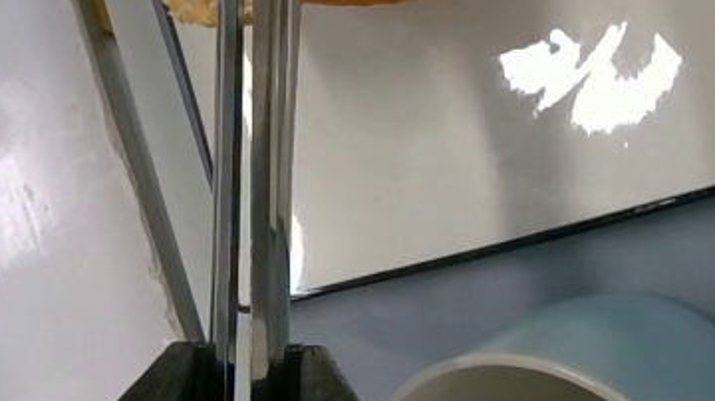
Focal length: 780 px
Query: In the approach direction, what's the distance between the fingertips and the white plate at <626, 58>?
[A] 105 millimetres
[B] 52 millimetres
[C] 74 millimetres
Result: A
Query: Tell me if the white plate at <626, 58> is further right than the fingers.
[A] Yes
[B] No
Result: A
